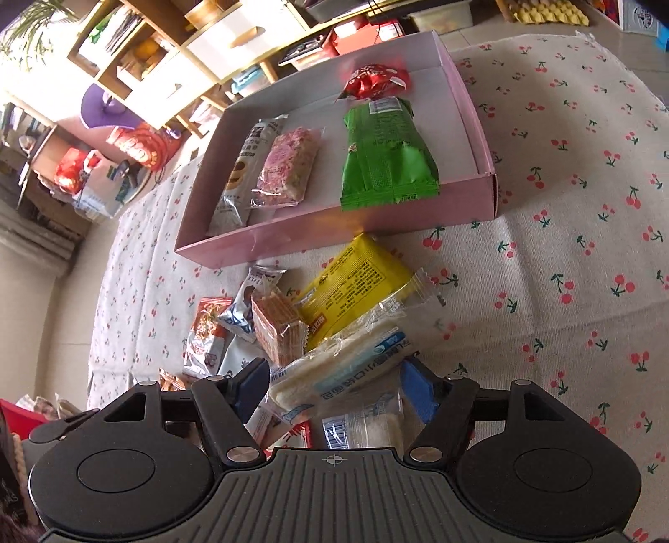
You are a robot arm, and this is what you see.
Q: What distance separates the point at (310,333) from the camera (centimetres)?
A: about 18.2 centimetres
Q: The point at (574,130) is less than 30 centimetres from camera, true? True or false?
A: true
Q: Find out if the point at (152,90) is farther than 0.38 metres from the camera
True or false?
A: true
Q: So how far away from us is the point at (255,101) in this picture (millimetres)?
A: about 299 millimetres
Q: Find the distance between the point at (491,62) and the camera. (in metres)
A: about 0.214 metres
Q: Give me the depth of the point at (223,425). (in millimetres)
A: about 67 millimetres
